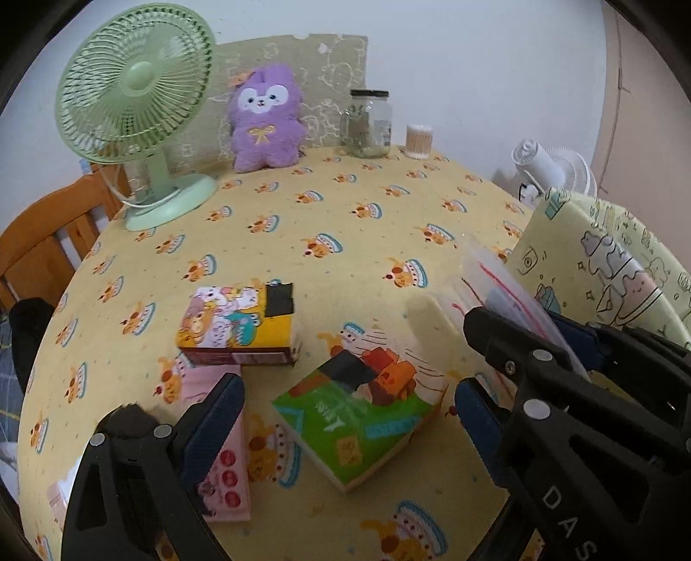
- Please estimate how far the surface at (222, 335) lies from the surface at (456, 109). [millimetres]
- Estimated: 727 mm.
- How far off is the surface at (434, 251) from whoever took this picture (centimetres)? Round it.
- 24 cm, roughly.
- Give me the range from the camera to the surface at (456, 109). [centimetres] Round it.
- The depth is 51 cm.
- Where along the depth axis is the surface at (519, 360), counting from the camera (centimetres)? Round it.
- 7 cm or so.
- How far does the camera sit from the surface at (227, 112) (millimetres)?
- It's 372 mm away.
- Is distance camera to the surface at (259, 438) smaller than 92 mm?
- No
